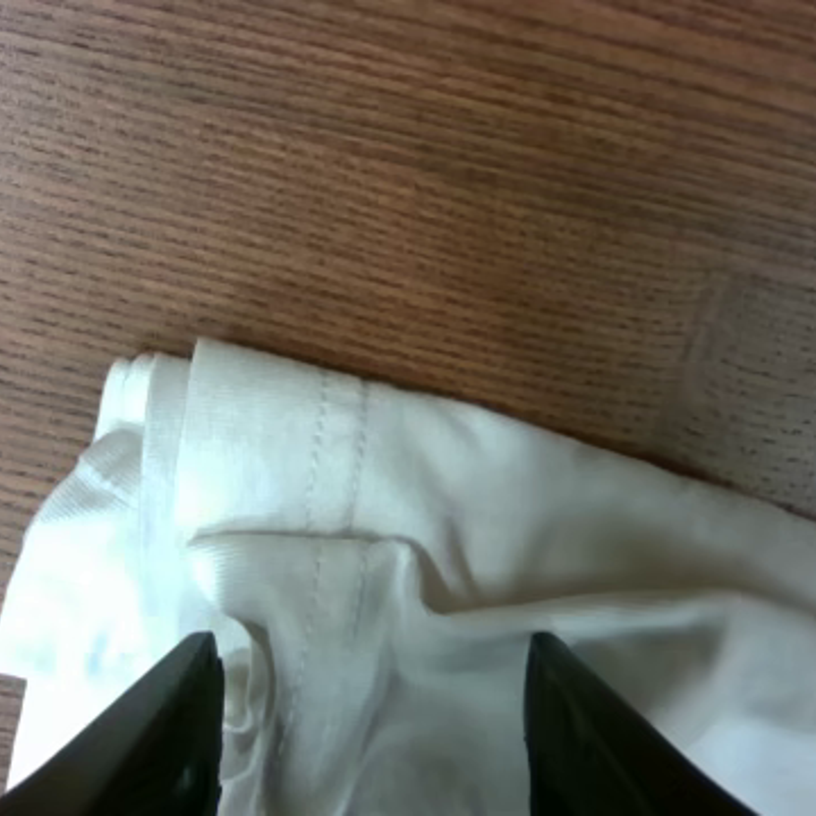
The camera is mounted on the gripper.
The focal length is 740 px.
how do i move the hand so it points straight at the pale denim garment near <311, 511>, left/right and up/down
Left by 0.4 inches, up by 0.3 inches.
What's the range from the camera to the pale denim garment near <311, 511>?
4.5 inches.
